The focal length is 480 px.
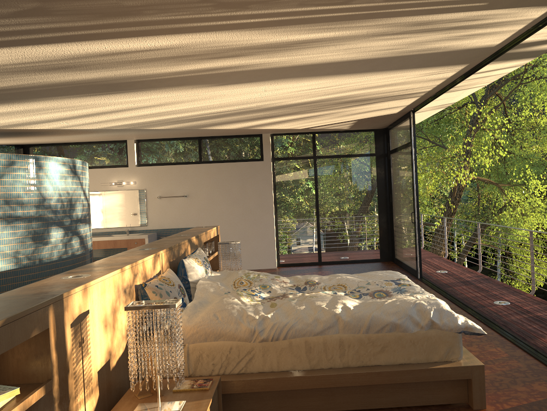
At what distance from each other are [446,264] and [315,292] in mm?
5253

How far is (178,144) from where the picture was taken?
29.5 ft

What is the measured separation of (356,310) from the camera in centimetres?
307

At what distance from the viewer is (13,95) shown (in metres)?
2.73

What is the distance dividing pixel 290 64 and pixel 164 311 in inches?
69.5

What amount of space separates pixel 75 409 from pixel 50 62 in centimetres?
158

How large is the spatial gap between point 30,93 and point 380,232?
708 cm

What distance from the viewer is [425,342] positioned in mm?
2924

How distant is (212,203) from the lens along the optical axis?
890cm

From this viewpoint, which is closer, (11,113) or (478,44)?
(11,113)

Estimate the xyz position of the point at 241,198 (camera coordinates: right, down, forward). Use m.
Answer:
(-0.57, -0.14, 8.88)

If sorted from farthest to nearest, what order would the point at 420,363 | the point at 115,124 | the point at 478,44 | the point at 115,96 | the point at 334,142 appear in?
the point at 334,142 > the point at 115,124 > the point at 478,44 > the point at 115,96 > the point at 420,363

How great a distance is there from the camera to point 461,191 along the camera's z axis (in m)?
11.9

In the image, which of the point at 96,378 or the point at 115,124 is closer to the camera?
the point at 96,378

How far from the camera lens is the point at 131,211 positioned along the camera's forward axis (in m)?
8.94

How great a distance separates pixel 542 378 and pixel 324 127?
14.7 feet

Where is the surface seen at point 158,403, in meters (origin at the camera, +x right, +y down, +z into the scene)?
(-0.55, 0.95, 2.38)

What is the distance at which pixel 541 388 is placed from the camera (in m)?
3.05

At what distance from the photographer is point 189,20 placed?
2.12m

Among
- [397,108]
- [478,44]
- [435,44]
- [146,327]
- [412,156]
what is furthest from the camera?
[412,156]

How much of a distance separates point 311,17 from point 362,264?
684 cm

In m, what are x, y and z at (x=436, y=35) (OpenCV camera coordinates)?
(1.09, -1.13, 3.11)
